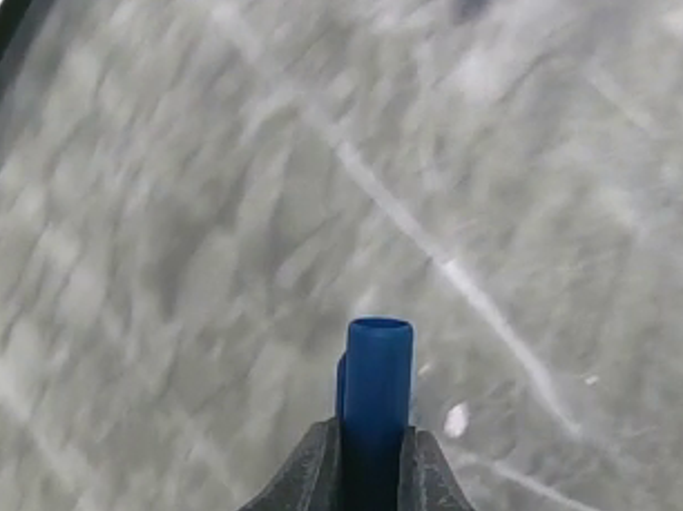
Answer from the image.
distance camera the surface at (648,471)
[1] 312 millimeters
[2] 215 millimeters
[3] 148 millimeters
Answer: 2
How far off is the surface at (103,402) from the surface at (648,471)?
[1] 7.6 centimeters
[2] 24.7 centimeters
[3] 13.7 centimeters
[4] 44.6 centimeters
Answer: 3
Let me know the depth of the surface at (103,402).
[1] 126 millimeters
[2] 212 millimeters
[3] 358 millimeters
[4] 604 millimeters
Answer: 2
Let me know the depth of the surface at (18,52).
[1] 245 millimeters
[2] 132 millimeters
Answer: 1
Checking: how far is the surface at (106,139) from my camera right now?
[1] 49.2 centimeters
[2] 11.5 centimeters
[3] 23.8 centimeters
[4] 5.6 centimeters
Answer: 3
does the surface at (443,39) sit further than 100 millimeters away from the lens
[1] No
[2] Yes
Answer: 2
